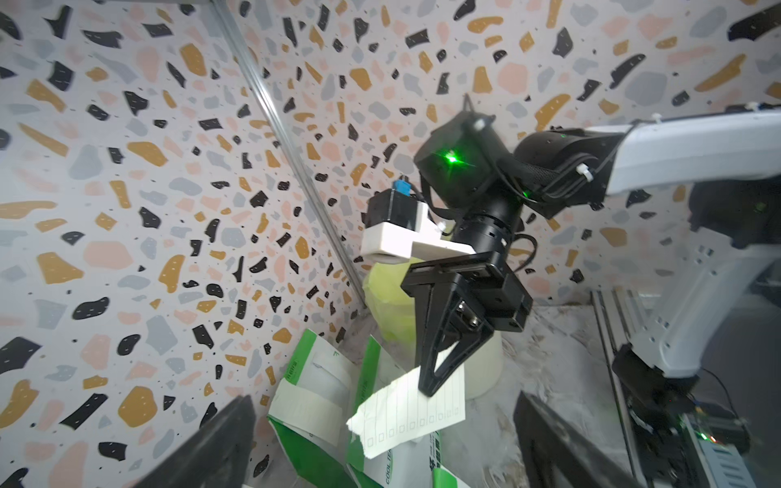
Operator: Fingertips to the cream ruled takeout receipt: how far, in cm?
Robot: 12.9 centimeters
